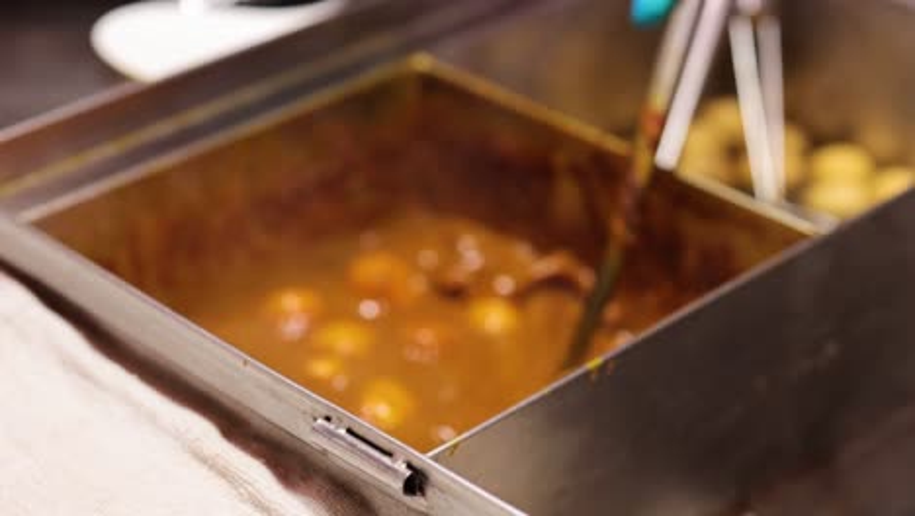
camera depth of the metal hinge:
40.6 inches
